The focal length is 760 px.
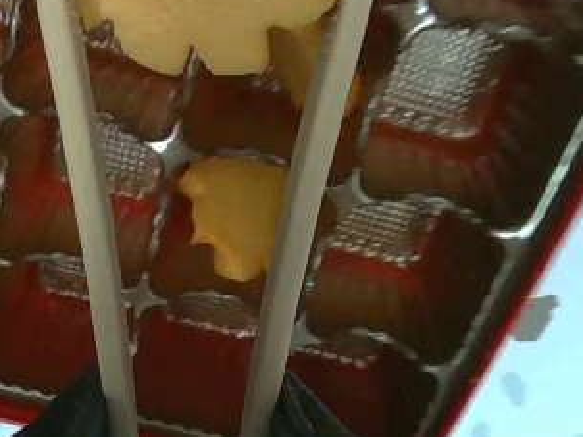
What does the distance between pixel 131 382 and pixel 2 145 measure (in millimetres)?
86

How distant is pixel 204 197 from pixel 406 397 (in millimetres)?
80

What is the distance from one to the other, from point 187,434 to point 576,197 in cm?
12.2

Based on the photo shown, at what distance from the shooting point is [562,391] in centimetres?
27.5

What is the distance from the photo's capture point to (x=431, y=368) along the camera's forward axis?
207mm

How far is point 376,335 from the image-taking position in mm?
212

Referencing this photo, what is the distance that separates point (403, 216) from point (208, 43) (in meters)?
0.102

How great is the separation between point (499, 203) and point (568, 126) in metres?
0.023

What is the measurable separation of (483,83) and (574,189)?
1.25 inches

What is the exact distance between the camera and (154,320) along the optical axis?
8.61 inches

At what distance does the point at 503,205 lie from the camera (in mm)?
188

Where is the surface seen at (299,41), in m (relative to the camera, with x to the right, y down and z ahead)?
(0.001, -0.028, 0.126)

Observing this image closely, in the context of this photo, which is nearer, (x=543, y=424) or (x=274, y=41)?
(x=274, y=41)

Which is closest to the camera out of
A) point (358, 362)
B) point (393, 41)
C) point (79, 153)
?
point (79, 153)

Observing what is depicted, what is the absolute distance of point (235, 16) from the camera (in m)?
0.118

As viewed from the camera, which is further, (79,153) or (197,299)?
(197,299)

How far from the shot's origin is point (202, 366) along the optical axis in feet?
0.720

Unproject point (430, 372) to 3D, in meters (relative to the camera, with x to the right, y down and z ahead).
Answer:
(0.037, 0.042, 0.208)

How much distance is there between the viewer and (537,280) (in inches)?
7.30

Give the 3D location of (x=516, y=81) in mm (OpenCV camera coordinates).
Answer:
(50, -30, 181)

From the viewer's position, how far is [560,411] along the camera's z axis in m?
0.279

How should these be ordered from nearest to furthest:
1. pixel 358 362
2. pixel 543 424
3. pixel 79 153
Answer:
pixel 79 153 < pixel 358 362 < pixel 543 424

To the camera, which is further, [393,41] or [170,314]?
[170,314]
